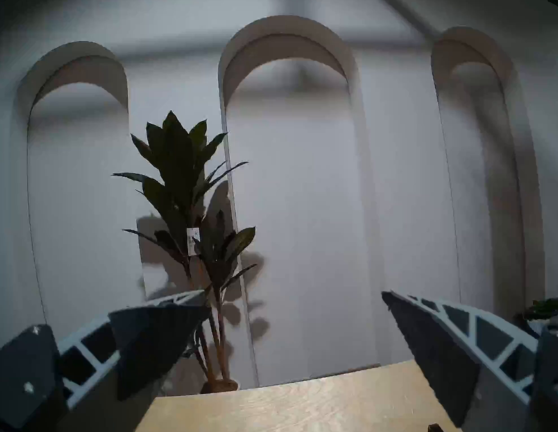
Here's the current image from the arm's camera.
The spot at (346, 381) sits 0.450 metres from the camera.
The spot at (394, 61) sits 1.524 metres from the camera.
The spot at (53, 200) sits 1.550 metres from the camera.
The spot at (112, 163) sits 1.575 metres from the camera.
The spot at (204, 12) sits 1.447 metres from the camera.
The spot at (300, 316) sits 1.664 metres from the camera.
